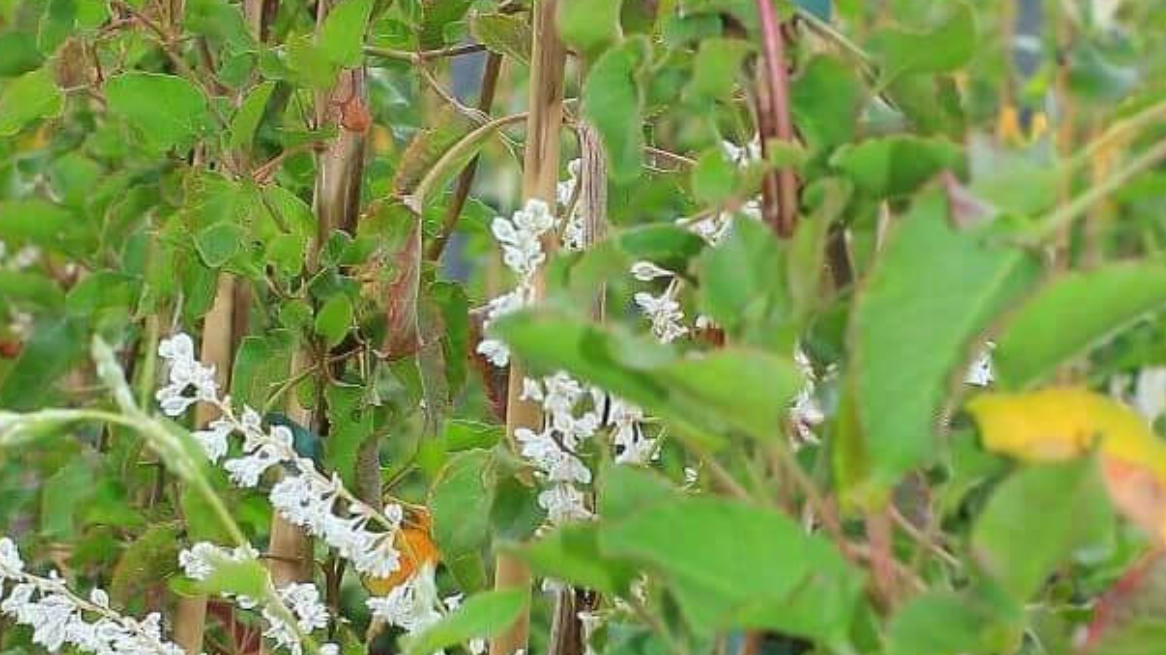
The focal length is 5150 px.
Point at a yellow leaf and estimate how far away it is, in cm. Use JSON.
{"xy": [1114, 460], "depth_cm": 120.4}
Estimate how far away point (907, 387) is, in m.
1.20
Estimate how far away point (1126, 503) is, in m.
1.20
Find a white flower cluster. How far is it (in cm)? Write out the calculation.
Location: (559, 400)
Edges: (530, 198), (583, 516)
Span in pixels = sqrt((583 - 530)^2 + (516 - 198)^2) = 322 px
Actual span ≈ 10.0 cm
Distance = focal length * actual span / span in pixels = 5150 * 10.0 / 322 = 159.9 cm
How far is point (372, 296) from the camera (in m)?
1.91
